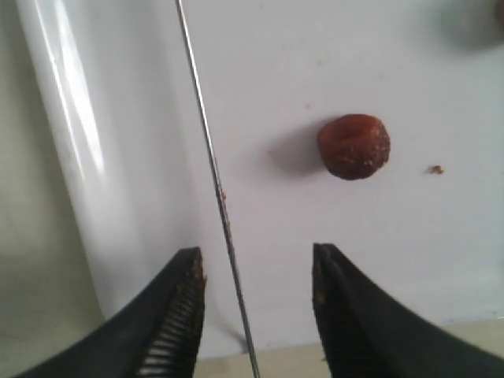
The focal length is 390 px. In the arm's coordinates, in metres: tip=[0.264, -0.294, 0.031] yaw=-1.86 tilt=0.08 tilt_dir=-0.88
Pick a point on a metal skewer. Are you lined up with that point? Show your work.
Metal skewer: pixel (217, 185)
Spot straight below the gripper: (250, 221)
Gap right in the image: about -0.013 m
Gap up in the image: about 0.015 m
Image right, in the arm's axes = (cos(yaw), sin(yaw)) = (cos(-1.86), sin(-1.86)) = (-0.285, -0.958)
Image up, in the arm's axes = (-sin(yaw), cos(yaw)) = (0.958, -0.285)
Move = gap right * image right + gap up * image up = -0.013 * (-0.285, -0.958) + 0.015 * (0.958, -0.285) = (0.018, 0.008) m
Target = tip + move = (0.264, -0.294) + (0.018, 0.008) = (0.282, -0.286) m
Distance to move = sqrt(0.018^2 + 0.008^2) = 0.01970 m
Lined up (within 0.02 m)? 0.01970 < 0.02, so yes
